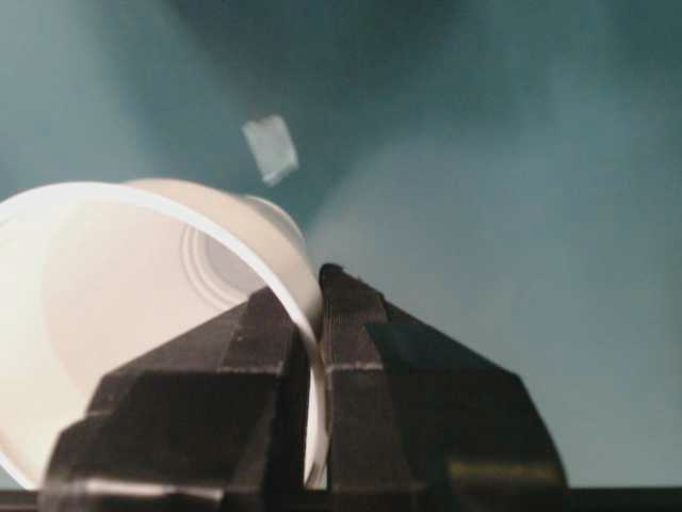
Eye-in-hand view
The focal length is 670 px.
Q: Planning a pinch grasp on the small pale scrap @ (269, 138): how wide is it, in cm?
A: 1.3 cm
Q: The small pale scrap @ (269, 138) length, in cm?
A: 1.8 cm
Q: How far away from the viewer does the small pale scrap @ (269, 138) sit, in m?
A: 0.205 m
